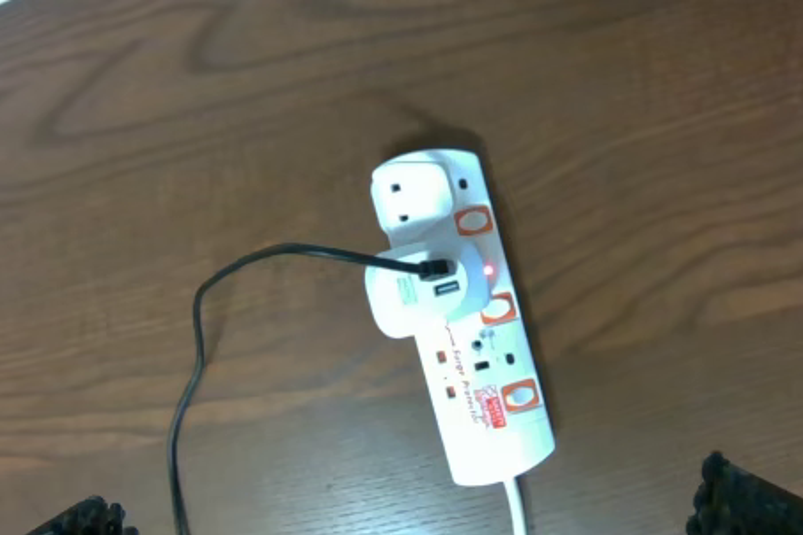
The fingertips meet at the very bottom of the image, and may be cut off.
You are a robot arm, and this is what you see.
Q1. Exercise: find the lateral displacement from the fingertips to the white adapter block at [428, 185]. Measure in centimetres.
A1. 2.4 right

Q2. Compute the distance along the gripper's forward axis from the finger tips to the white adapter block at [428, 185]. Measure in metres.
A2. 0.276

